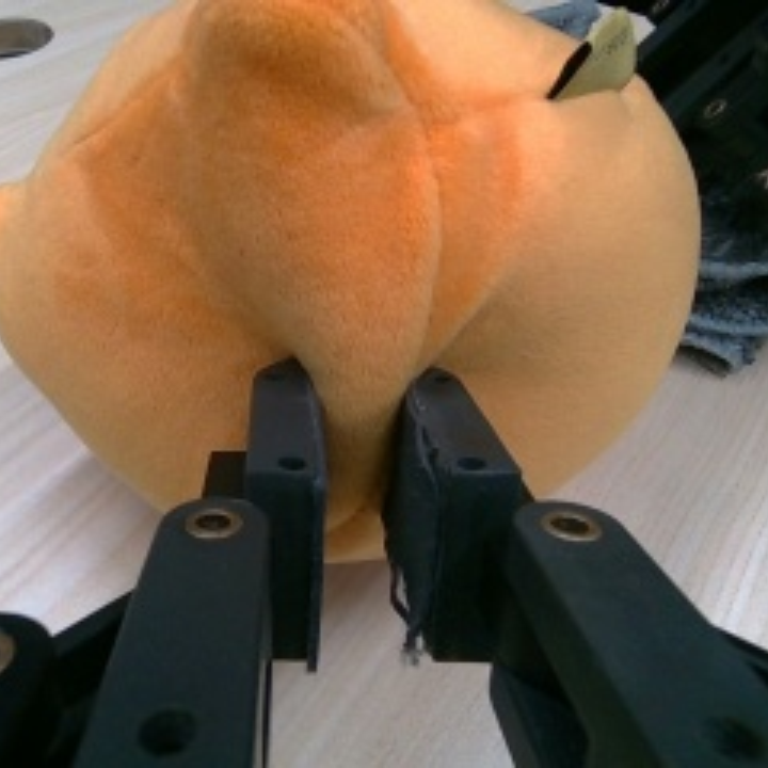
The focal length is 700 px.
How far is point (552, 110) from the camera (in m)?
0.103
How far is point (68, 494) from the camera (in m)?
0.174
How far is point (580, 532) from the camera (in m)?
0.070
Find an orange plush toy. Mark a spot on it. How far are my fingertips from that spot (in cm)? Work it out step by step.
Where the fingertips would meet: pixel (350, 430), depth ~ 11.4 cm
Orange plush toy: pixel (334, 241), depth ~ 10.4 cm
Forward = object depth - fingertip depth = 10.4 - 11.4 = -1.0 cm
Right of the fingertips ~ -0.3 cm
Down from the fingertips ~ -2.9 cm
Straight-line distance = sqrt(forward**2 + right**2 + down**2) = sqrt((-1.0)**2 + (-0.3)**2 + (-2.9)**2) = 3.1 cm
